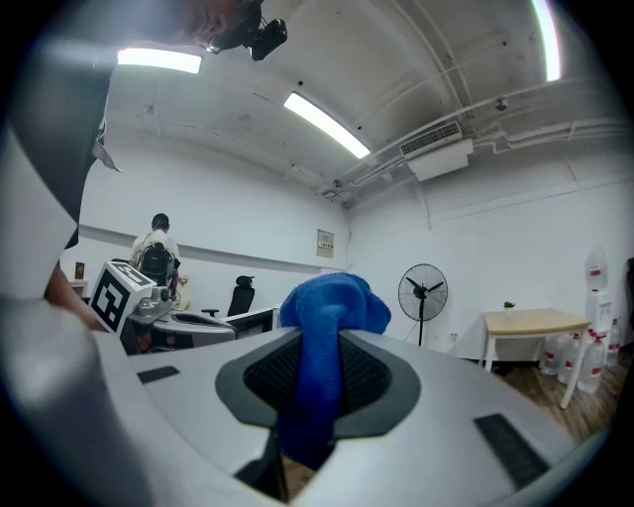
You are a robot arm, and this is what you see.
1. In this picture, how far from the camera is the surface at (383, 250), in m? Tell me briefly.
2.70 metres.
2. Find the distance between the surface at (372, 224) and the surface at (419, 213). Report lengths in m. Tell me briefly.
Roughly 0.96 metres.
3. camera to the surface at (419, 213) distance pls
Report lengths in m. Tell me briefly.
Somewhere near 2.24 metres.
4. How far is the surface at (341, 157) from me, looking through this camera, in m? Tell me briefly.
It's roughly 2.40 metres from the lens.
